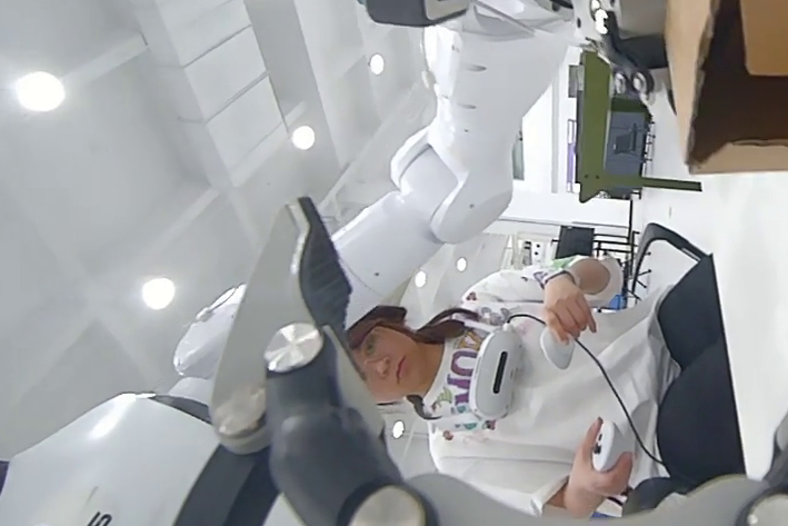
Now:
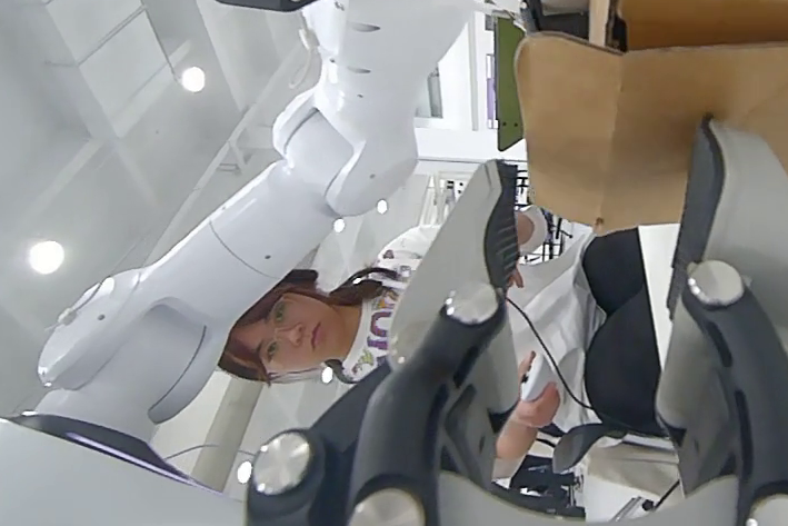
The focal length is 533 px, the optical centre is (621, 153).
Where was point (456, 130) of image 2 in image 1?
[536, 192]
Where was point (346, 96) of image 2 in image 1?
[455, 131]
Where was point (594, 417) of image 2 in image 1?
[663, 471]
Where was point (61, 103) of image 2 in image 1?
[189, 154]
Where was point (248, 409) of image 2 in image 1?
hidden
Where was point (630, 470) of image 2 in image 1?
out of view
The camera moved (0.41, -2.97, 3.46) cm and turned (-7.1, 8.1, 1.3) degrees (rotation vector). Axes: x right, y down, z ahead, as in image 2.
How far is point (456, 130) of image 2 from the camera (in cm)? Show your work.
In image 1: (536, 192)
Lens distortion: small
Without the rotation = (536, 192) rotated by (7.1, -8.1, -1.3) degrees = (457, 129)
Disparity in x = 457 − 456 = 1 px, too small to triangulate
Depth ≈ 603.0 cm
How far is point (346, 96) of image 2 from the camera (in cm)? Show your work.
In image 1: (455, 131)
Lens distortion: small
Without the rotation = (455, 131) rotated by (7.1, -8.1, -1.3) degrees = (364, 66)
Disparity in y = 66 − 96 = -30 px
Pixels from centre = 66 − 153 = -87 px
Depth = (focal length × move down − pixels from centre × move ahead) / disparity = (533 × (-2.97) − (-87) × 3.46) / (-30) = (-1583.01 − (-301.02)) / (-30) = -1281.99 / (-30) = 42.7 cm
